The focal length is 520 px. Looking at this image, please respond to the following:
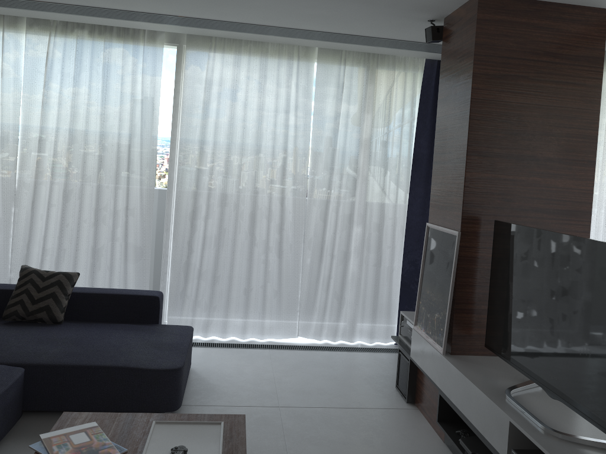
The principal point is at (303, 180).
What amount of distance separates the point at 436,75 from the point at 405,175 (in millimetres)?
936

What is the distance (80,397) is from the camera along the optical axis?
2.95m

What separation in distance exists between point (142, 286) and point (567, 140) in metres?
3.41

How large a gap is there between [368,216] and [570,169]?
191 centimetres

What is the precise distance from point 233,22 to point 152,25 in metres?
0.72

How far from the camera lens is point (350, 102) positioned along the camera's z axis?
4.57m

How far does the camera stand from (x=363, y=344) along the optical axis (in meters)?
4.62

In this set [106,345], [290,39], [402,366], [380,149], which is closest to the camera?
[106,345]

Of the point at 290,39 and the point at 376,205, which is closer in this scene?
the point at 290,39

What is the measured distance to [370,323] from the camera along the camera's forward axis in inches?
181

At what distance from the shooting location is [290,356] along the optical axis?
13.7 feet

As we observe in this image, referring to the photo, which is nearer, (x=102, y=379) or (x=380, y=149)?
(x=102, y=379)

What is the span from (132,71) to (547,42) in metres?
3.12

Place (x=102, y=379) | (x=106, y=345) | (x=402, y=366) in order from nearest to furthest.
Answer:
(x=102, y=379) → (x=106, y=345) → (x=402, y=366)

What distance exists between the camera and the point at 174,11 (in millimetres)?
3717

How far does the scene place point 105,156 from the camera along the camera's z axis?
4350mm

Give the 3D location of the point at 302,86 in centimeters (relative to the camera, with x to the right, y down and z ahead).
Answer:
(-1, -81, 453)

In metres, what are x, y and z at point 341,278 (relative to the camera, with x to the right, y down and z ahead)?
(0.34, 0.86, 4.57)

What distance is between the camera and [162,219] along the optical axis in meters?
4.55

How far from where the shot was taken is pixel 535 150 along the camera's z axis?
2.99 meters

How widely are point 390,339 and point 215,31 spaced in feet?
10.0

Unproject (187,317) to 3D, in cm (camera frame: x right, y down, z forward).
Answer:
(-98, 117, 445)

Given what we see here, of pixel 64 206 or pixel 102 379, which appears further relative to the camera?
pixel 64 206
